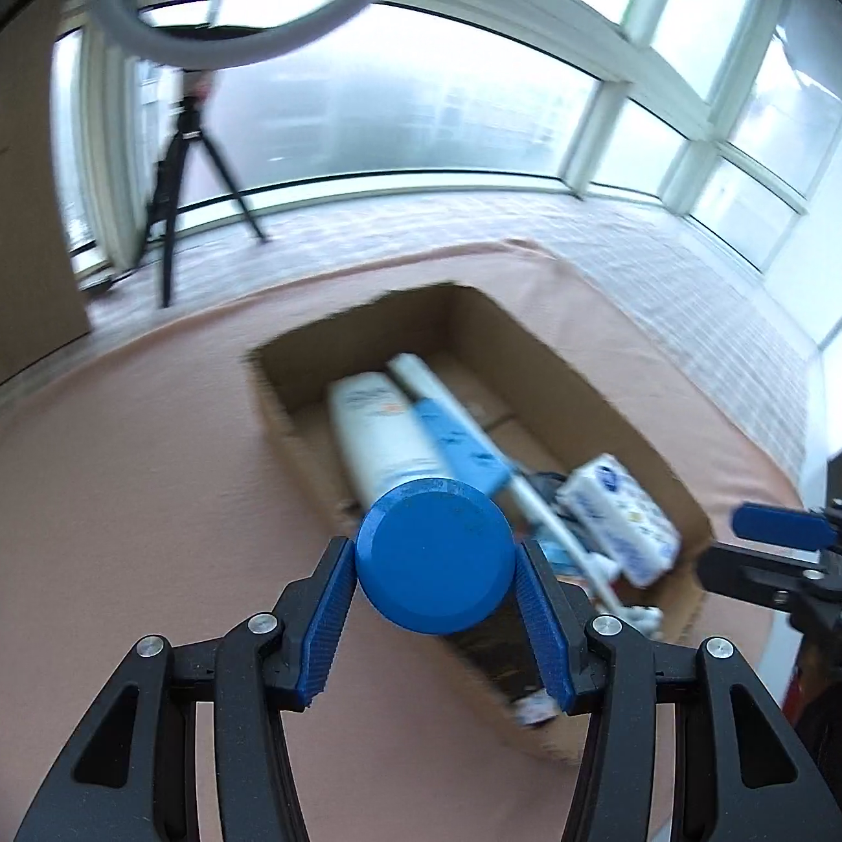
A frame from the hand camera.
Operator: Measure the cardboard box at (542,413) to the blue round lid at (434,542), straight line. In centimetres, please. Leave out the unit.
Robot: 18.7
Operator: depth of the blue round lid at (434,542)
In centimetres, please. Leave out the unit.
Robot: 11.4
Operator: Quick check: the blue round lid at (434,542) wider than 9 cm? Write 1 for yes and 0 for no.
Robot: 0
